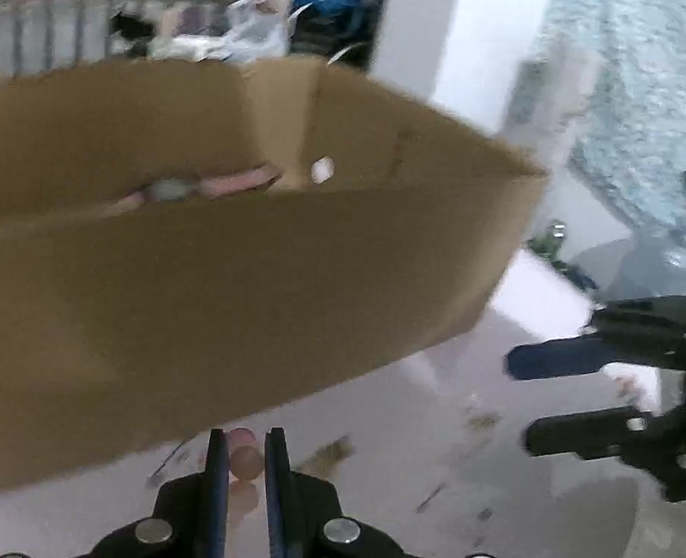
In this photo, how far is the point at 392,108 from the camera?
30.2cm

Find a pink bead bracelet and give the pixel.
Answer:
(245, 465)

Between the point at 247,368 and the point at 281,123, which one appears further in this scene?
the point at 281,123

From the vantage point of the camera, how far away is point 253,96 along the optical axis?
339 millimetres

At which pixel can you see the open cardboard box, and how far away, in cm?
(170,296), 12.9 cm

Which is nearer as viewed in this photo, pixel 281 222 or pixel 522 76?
pixel 281 222

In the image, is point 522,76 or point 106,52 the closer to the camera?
point 522,76

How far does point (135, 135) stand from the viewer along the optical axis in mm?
291

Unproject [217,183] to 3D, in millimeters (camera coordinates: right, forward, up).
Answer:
(-92, 332, 73)

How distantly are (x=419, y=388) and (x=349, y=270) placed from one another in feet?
0.303

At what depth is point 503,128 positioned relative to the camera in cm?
166.6

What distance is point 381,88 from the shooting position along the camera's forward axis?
1.002 feet

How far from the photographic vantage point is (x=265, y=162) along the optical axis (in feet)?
1.223

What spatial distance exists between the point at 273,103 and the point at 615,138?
1.541 meters

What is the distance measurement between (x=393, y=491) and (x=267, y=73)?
0.307 m

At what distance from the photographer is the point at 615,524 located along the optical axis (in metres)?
0.193

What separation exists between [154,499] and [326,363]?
3.76 inches

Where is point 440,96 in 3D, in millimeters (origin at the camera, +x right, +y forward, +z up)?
(328, 1364, 575)

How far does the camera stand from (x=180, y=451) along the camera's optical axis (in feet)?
0.547
